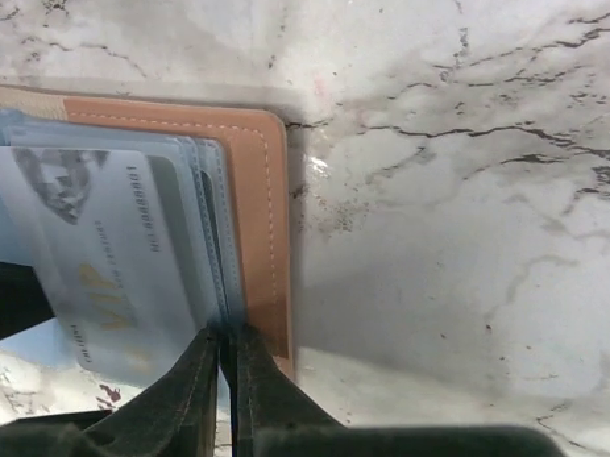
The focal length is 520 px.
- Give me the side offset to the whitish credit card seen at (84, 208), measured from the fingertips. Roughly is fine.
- 4 centimeters to the left, more or less.
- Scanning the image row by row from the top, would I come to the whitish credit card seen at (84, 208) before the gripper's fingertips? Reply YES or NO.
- YES.
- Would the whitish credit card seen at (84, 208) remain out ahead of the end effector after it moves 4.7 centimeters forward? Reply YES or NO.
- NO
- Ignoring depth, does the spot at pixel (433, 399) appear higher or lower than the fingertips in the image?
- The spot at pixel (433, 399) is lower in the image.
